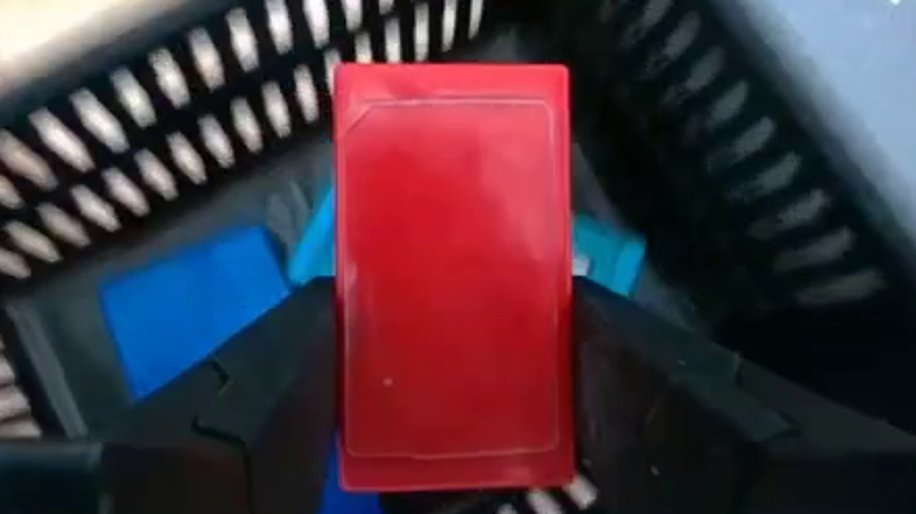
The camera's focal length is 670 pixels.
What does the red rectangular block at (x=454, y=226) measure lengthwise?
~5.8 centimeters
gripper aperture needed for the red rectangular block at (x=454, y=226)?
~3.3 centimeters
Depth to the red rectangular block at (x=454, y=226), please.
~9.3 centimeters
